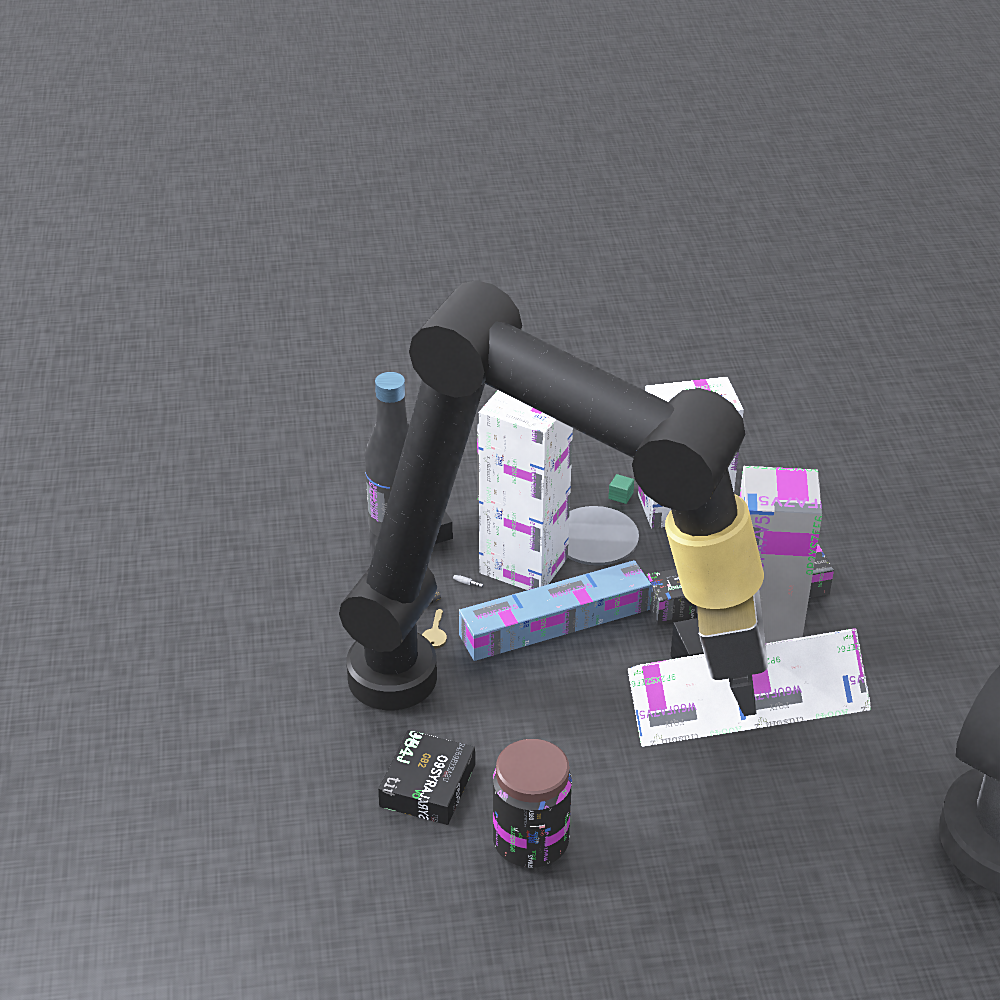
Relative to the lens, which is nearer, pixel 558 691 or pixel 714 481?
pixel 714 481

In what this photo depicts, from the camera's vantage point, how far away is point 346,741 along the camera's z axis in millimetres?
1709

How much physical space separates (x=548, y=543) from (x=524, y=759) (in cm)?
34.5

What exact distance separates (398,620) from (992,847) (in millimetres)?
581

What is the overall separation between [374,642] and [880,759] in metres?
0.504

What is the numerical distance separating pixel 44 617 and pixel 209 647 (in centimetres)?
18.5

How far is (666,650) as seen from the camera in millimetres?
1807

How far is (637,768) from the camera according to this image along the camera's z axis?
5.524 feet

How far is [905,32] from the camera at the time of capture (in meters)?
2.933

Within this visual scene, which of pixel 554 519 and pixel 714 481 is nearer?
pixel 714 481

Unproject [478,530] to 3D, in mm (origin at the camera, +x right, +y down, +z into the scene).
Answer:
(-24, 34, 1951)

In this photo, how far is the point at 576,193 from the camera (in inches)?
99.21

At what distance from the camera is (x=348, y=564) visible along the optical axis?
1.907 m

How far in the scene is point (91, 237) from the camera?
242.3cm

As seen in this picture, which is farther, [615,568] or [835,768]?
[615,568]

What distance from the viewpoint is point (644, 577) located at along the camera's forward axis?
1.837m

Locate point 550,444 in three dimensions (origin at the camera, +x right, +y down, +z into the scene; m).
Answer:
(0.051, -0.056, 1.753)

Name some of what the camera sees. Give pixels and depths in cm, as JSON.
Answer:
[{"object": "box", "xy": [554, 610], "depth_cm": 179.8}]
